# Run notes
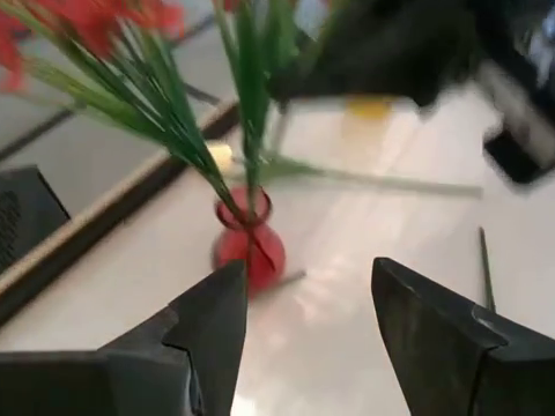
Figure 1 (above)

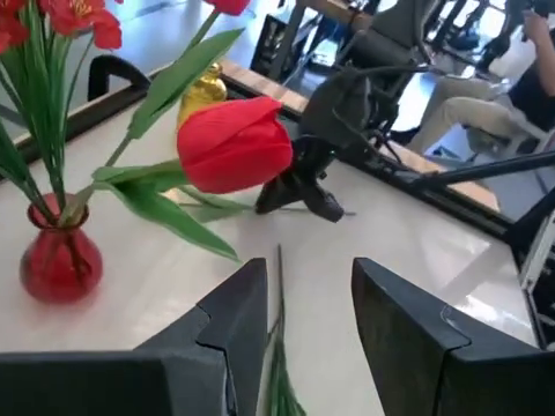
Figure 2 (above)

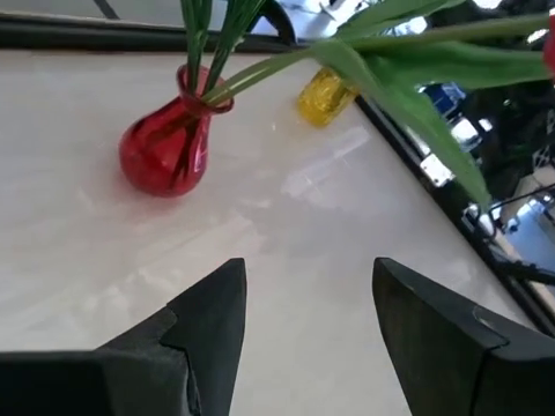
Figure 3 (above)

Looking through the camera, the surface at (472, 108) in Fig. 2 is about 2350 mm away.
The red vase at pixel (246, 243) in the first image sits 302 mm from the camera.
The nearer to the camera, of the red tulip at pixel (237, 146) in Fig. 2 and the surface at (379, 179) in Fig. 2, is the red tulip at pixel (237, 146) in Fig. 2.
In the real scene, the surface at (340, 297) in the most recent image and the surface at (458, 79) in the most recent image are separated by 283 mm, point to point.
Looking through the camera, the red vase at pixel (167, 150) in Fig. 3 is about 282 mm away.
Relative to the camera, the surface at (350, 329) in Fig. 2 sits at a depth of 453 mm.
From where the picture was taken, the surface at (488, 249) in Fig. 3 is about 651 mm away.
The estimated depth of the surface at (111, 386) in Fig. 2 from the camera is 36 mm.
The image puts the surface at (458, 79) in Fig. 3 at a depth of 137 mm.
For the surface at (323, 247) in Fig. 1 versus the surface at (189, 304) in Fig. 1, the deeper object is the surface at (323, 247) in Fig. 1.
